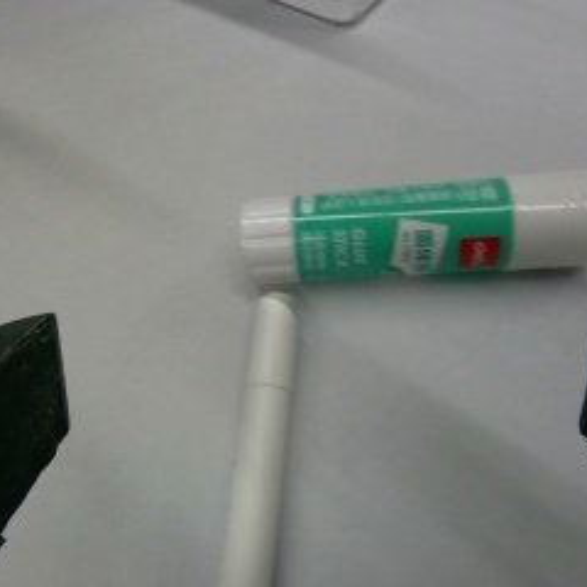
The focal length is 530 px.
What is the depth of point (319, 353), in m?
0.152
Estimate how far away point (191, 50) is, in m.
0.225
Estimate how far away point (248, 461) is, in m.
0.131
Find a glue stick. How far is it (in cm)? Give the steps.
Location: (509, 223)
Edge pixels: (426, 183), (434, 273)
Apparent size = √((434 − 426)² + (273 − 183)²) = 90 px
Actual size ≈ 2.4 cm
Distance from the camera = focal length × actual size / apparent size = 530 × 2.4 / 90 = 14.1 cm
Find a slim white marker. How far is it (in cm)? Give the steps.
Location: (250, 544)
Edge pixels: (240, 438), (284, 444)
Apparent size = √((284 − 240)² + (444 − 438)²) = 44 px
Actual size ≈ 1.1 cm
Distance from the camera = focal length × actual size / apparent size = 530 × 1.1 / 44 = 13.2 cm
